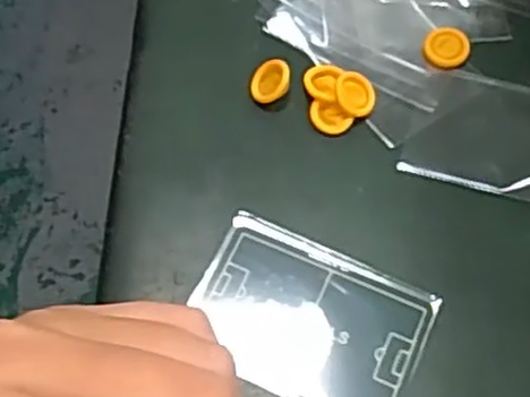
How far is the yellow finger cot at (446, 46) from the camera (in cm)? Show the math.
Edges: (422, 48), (471, 48)
True size ≈ 2.3 cm
Apparent size = 471 − 422 = 49 px
Focal length ≈ 780 px
Depth = focal length × true size ÷ apparent size = 780 × 2.3 ÷ 49 = 36.6 cm
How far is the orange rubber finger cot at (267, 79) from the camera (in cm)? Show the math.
Edges: (269, 58), (269, 105)
True size ≈ 2.1 cm
Apparent size = 105 − 58 = 47 px
Depth = focal length × true size ÷ apparent size = 780 × 2.1 ÷ 47 = 34.9 cm
